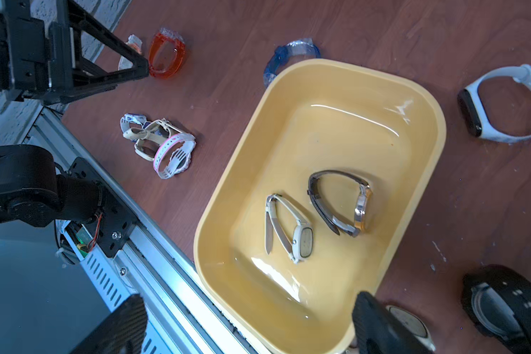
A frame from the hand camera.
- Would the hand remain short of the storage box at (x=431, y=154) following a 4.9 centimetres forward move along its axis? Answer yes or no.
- yes
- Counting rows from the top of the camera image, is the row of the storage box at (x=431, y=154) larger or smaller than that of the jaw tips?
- smaller
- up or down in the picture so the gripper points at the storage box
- up
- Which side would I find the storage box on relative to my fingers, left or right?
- right
